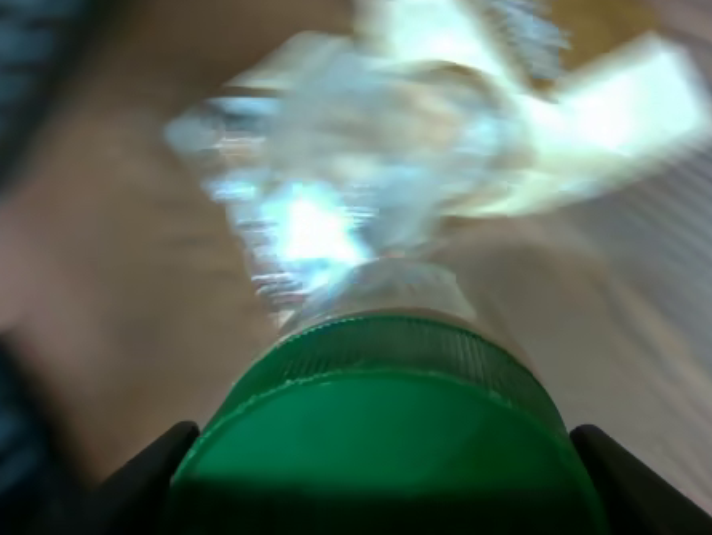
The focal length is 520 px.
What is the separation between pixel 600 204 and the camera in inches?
9.40

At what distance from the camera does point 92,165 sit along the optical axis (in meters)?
0.432

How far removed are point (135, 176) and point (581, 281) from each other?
1.078ft

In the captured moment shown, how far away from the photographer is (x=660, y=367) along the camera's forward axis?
22.6 cm

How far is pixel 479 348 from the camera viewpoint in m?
0.078

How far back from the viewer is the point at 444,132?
24.0 centimetres

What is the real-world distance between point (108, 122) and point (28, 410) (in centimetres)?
23.7

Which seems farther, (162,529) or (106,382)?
(106,382)

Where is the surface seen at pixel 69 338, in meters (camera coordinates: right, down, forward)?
(-0.234, 0.058, 0.447)

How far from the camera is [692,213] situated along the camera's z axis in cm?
21.9

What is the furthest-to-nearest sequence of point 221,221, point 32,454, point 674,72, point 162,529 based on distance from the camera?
point 32,454 → point 221,221 → point 674,72 → point 162,529

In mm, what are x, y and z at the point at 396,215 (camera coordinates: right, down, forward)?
(20, -26, 257)

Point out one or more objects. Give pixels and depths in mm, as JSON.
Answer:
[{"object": "green cap", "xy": [383, 441], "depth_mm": 65}]

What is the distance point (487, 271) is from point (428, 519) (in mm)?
213

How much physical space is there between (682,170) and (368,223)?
14.8cm

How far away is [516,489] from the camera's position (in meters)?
0.063

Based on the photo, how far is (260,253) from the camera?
0.345m

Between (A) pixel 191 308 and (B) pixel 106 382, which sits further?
(B) pixel 106 382
